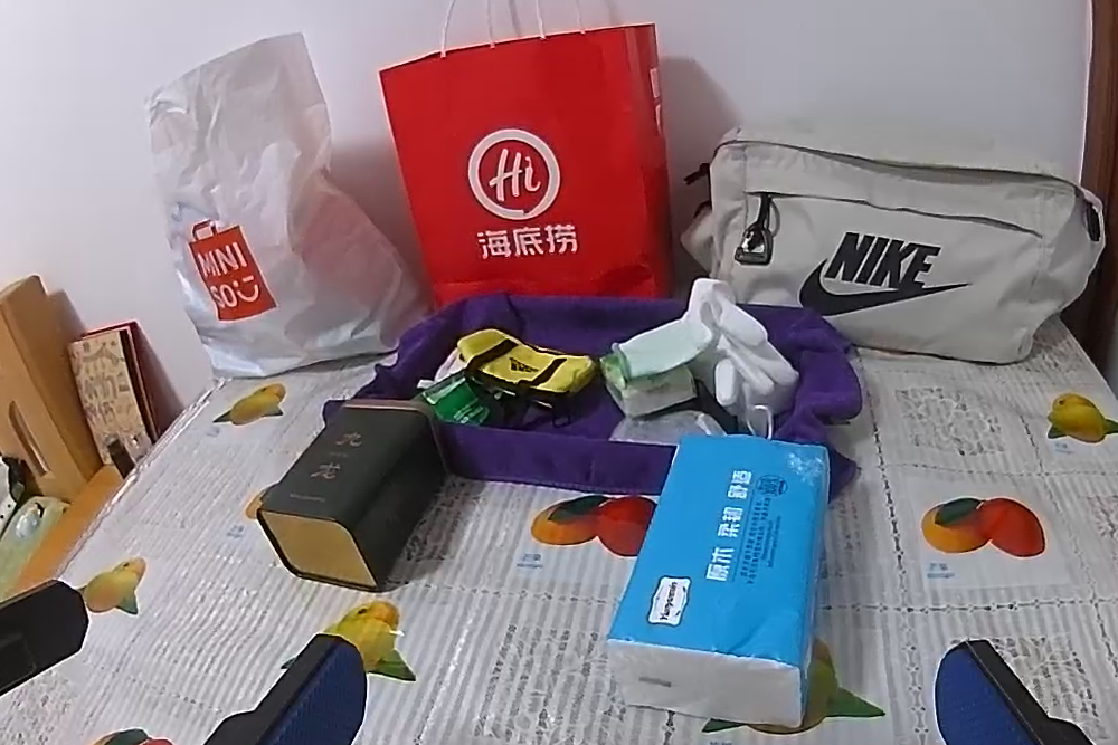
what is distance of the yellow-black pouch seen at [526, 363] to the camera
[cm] 54.4 centimeters.
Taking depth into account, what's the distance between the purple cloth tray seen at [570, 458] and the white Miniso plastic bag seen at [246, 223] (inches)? Best guess: 14.6 inches.
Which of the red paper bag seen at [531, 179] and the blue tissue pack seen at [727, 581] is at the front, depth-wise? That would be the blue tissue pack.
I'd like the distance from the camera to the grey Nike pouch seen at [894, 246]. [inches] About 20.7 inches from the camera.
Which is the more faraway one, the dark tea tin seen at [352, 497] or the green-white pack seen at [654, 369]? Looks like the green-white pack.
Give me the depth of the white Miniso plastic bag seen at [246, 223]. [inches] 20.0 inches or so.
